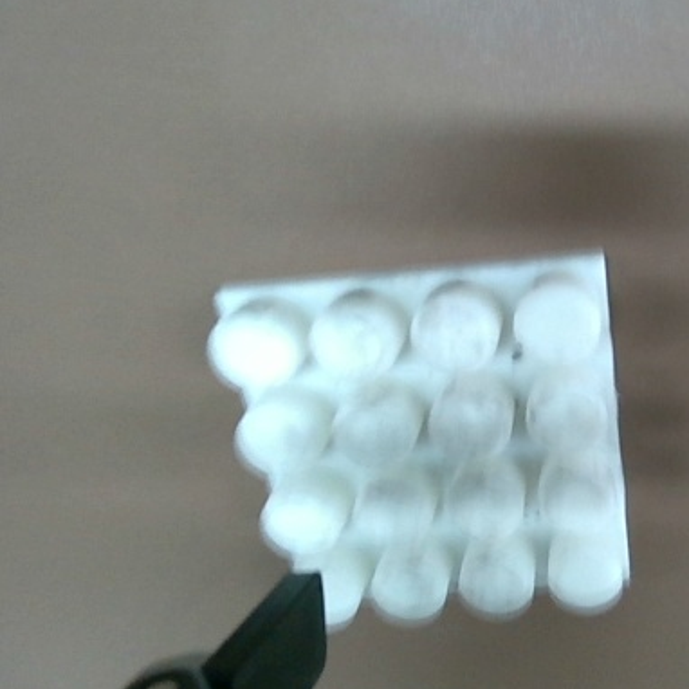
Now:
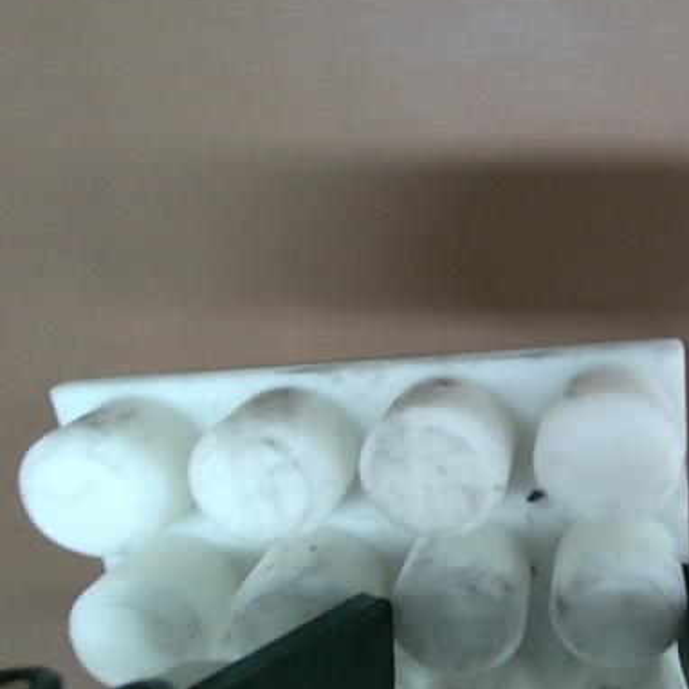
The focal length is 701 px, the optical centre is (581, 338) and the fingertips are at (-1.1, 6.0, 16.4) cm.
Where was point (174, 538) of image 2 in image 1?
[300, 380]
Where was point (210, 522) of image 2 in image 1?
[322, 369]
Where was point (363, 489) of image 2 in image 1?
[412, 345]
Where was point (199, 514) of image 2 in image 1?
[315, 365]
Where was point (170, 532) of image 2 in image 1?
[298, 377]
